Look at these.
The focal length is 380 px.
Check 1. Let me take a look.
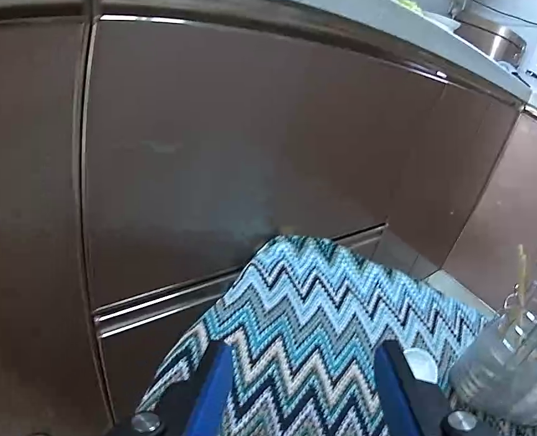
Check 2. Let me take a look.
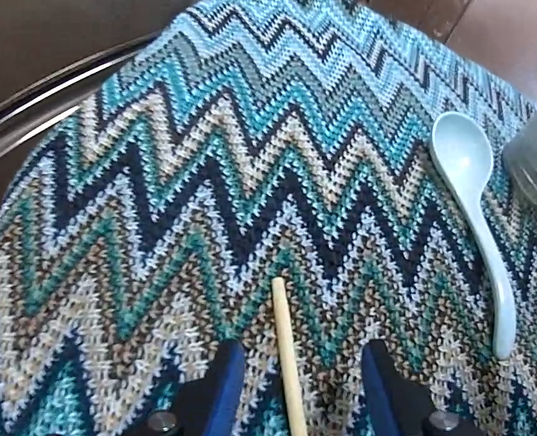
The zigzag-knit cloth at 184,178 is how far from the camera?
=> 17.5 cm
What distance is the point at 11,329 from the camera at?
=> 11.7 cm
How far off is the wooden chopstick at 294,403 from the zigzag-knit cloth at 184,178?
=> 11.0 cm
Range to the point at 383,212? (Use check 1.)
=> 70.5 cm
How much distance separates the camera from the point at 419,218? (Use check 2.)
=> 19.1 cm
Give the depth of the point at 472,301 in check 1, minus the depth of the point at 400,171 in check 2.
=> 98.7 cm
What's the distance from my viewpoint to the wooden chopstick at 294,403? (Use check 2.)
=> 12.5 cm
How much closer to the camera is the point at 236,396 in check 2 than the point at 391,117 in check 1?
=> 44.1 cm
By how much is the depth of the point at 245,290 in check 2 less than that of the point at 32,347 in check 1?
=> 19.3 cm
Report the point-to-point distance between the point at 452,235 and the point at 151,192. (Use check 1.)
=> 109.1 cm
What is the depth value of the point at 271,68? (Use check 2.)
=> 24.1 cm
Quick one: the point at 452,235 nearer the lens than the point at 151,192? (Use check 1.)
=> no
